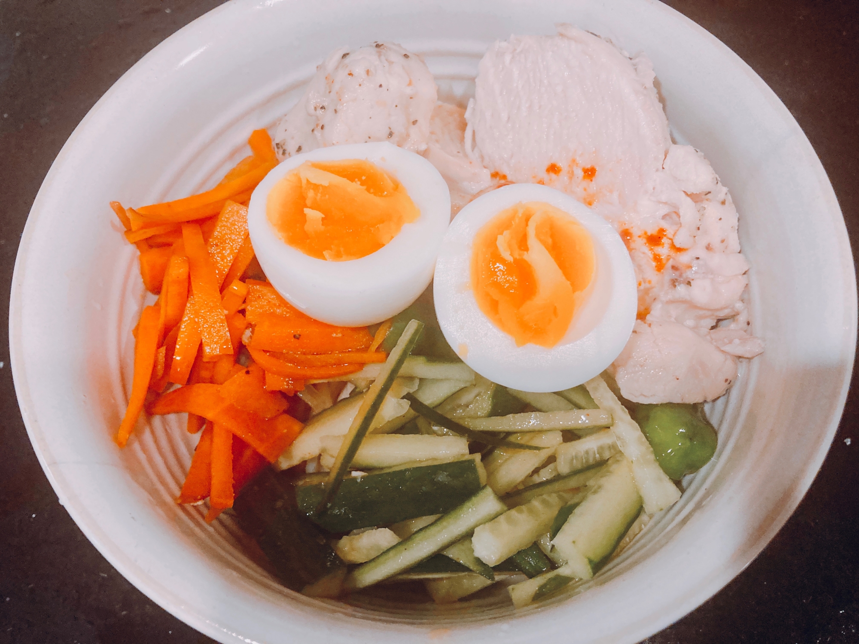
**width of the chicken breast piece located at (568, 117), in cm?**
5 cm

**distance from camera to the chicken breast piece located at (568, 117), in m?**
0.17 m

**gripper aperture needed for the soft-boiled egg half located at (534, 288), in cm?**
5 cm

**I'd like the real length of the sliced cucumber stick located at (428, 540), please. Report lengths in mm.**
41 mm

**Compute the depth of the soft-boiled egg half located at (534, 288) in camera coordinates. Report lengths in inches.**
5 in

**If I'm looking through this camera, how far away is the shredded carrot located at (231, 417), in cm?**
15 cm

